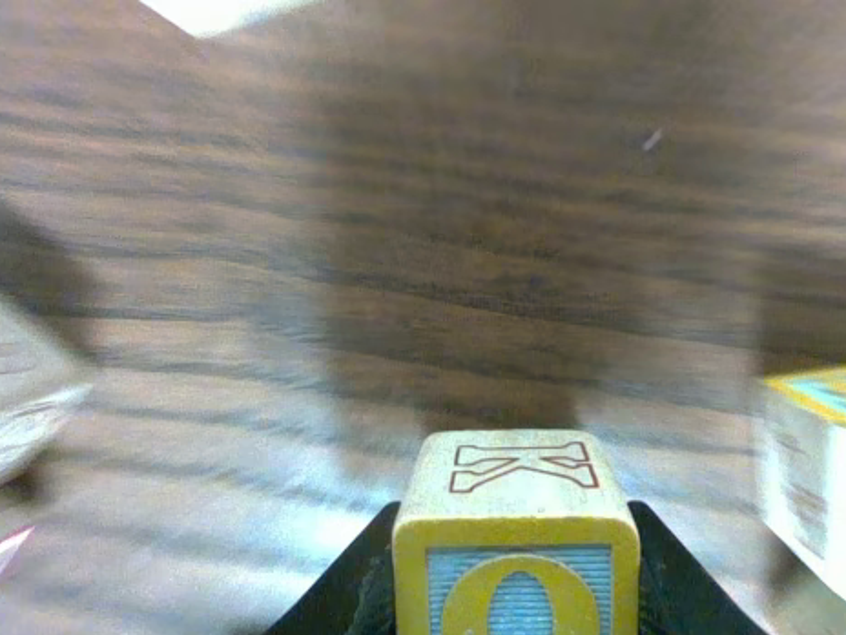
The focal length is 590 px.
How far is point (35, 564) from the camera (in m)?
0.120
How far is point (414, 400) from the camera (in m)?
0.117
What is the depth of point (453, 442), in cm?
9.5
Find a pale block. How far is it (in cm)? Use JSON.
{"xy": [515, 537], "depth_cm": 7.0}
